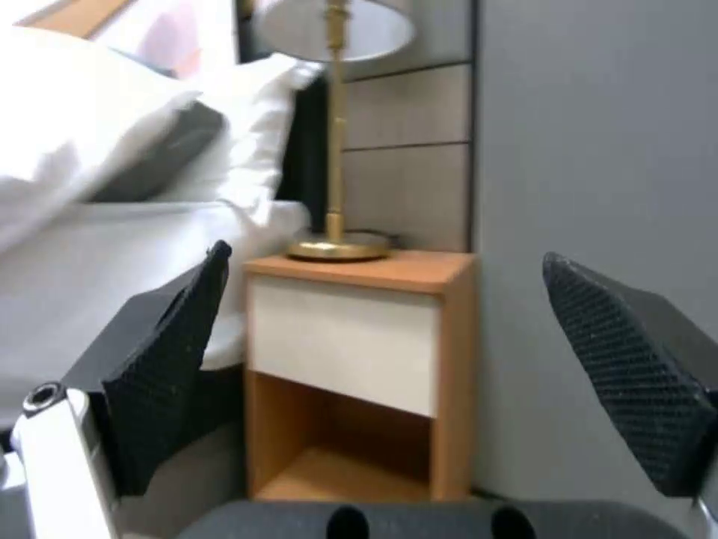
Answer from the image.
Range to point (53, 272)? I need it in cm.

about 44.4 cm

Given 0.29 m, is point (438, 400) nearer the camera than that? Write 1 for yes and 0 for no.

0

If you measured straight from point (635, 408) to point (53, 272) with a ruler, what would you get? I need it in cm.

about 57.1 cm

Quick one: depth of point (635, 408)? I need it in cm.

about 8.3 cm

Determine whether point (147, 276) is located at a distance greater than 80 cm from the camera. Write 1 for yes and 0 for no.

0

